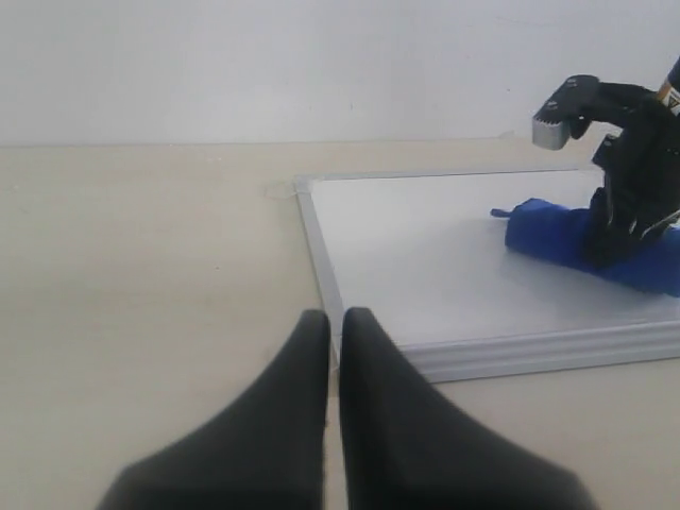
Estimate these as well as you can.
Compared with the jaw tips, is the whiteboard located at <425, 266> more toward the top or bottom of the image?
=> top
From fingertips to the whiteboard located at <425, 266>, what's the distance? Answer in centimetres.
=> 33.6 centimetres
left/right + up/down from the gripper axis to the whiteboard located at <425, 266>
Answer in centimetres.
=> right by 7.3 centimetres / down by 11.3 centimetres
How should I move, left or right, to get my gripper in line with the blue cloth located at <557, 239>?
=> right
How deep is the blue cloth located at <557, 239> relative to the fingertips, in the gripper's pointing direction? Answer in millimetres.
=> 314 millimetres
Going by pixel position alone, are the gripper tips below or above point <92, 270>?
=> below
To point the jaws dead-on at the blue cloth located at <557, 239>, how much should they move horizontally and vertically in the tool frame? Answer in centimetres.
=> right by 18.4 centimetres / down by 9.1 centimetres
